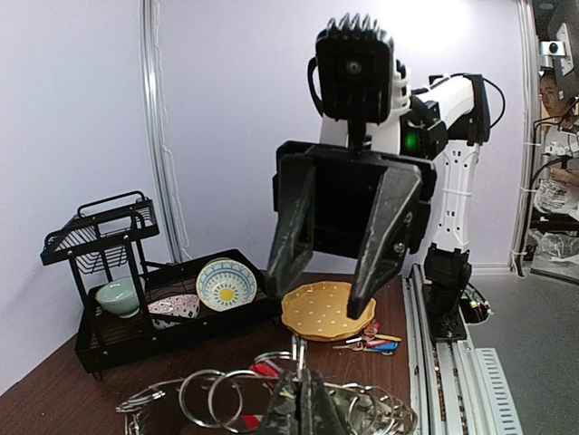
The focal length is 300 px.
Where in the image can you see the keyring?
(207, 397)

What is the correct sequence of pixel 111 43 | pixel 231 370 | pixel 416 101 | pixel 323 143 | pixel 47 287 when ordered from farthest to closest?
pixel 111 43, pixel 47 287, pixel 231 370, pixel 416 101, pixel 323 143

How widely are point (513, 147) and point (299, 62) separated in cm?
56.7

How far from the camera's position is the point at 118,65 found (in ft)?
2.259

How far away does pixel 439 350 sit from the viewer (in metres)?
0.451

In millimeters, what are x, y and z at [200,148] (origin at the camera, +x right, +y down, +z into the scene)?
(-255, -199, 838)

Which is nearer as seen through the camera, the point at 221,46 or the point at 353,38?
the point at 353,38

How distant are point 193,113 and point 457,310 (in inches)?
32.59

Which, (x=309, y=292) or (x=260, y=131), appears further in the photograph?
(x=260, y=131)

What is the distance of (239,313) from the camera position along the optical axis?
1.731 feet

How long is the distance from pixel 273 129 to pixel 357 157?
0.628m

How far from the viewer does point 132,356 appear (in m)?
0.448

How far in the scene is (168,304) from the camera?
57.0cm

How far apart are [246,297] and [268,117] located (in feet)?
1.464

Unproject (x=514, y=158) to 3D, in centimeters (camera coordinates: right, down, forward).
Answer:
(54.7, -15.0, 59.7)

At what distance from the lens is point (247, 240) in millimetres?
881

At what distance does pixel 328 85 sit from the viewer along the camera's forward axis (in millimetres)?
138

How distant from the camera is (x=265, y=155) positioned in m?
0.788
